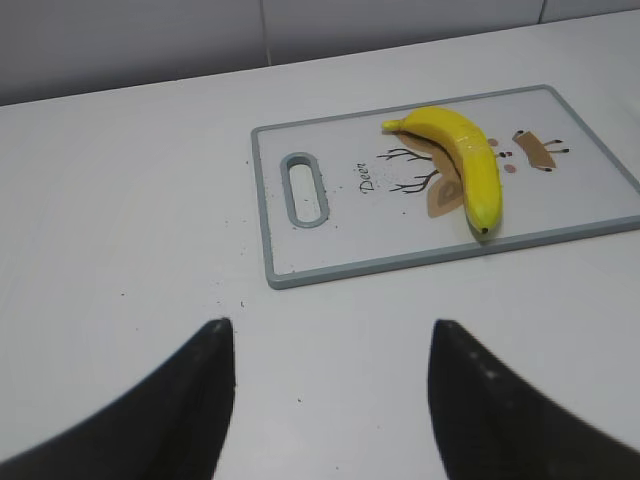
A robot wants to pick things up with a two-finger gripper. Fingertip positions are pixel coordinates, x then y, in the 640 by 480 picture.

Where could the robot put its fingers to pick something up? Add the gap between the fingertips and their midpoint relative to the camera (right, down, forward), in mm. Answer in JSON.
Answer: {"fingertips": [[428, 176], [499, 151]], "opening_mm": 84, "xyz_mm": [145, -63, 503]}

